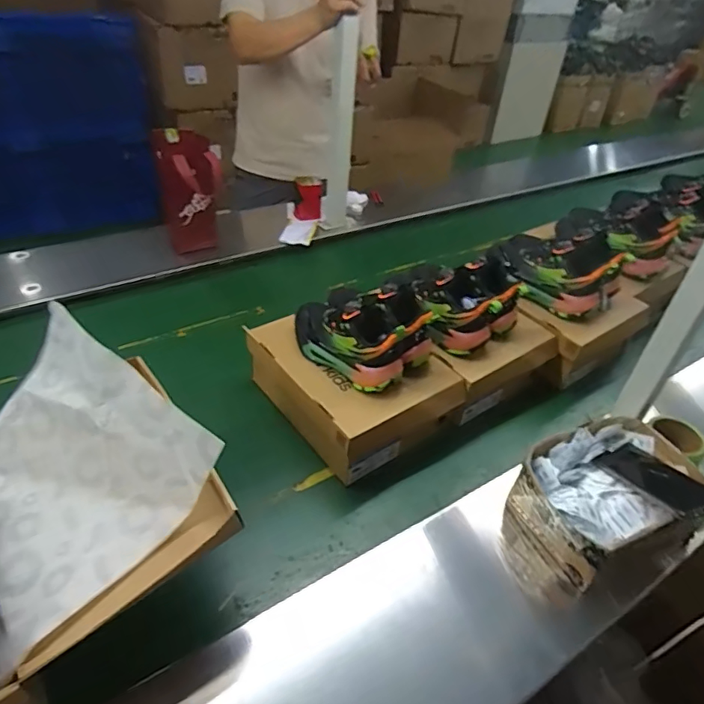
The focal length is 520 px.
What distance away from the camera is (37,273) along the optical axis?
1264 mm

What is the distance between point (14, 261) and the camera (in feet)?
4.045

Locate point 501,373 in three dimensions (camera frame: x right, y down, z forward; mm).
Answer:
(265, 38, 925)

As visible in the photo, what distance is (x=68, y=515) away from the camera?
1.996 ft

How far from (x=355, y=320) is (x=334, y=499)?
0.277 meters

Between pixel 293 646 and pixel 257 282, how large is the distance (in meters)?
0.868

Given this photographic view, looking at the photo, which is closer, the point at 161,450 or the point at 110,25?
the point at 161,450

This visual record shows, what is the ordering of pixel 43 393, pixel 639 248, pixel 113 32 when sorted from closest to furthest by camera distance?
1. pixel 43 393
2. pixel 639 248
3. pixel 113 32

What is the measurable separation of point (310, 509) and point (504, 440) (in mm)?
377

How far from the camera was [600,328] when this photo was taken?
3.367ft

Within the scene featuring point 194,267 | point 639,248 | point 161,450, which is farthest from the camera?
point 194,267

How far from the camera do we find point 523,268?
3.414 ft

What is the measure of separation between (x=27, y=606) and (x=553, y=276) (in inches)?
37.34

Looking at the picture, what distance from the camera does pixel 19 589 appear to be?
551 millimetres

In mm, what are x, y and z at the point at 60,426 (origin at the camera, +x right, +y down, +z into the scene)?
(-345, 88, 618)

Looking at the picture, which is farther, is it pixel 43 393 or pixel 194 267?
pixel 194 267

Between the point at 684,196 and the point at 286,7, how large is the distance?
3.754 feet

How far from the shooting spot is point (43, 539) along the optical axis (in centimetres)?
58.9

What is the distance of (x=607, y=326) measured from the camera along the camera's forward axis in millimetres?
1028

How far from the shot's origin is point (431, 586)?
71.8cm

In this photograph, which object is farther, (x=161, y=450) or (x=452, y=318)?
(x=452, y=318)

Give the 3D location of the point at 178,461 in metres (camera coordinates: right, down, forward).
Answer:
(-0.188, 0.119, 0.567)

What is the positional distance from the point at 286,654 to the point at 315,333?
1.564 feet
